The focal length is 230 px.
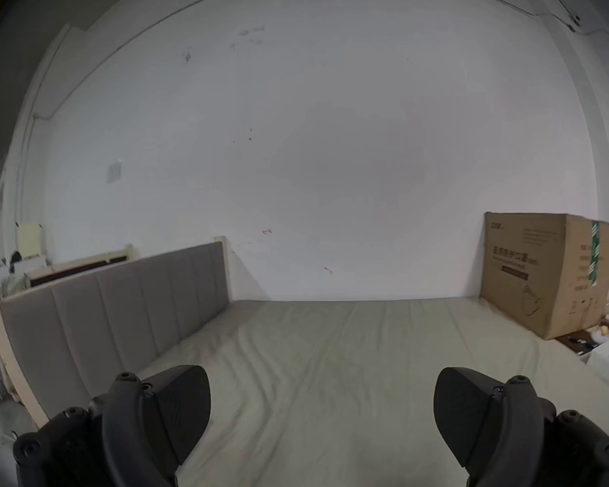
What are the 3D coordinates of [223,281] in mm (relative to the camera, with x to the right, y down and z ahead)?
(-448, 205, 1197)

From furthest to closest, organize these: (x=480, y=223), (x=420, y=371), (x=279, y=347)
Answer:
(x=480, y=223) > (x=279, y=347) > (x=420, y=371)

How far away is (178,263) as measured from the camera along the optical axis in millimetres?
843

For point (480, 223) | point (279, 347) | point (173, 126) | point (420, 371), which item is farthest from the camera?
point (173, 126)

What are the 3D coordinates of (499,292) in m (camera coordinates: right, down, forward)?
(0.999, 0.234, 0.864)

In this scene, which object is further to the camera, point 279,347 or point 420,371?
point 279,347

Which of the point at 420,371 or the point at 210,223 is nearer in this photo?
the point at 420,371

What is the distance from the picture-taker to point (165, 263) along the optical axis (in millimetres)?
771

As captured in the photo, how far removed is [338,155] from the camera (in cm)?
113.7

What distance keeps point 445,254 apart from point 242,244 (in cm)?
113.7

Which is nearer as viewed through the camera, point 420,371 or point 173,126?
point 420,371

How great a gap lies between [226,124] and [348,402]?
1.464 m

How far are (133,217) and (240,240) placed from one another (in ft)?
3.096

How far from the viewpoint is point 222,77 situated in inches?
47.17

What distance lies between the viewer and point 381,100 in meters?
1.062

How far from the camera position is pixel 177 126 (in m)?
1.279

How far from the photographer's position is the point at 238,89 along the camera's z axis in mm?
1188

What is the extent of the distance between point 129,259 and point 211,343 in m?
1.250

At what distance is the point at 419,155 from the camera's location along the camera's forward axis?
3.491 ft

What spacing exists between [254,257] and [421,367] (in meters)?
0.996

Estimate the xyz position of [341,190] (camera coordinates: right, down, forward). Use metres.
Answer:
(0.190, -0.279, 1.154)

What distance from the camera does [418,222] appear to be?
1.102 meters

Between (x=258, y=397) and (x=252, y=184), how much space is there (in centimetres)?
104.7
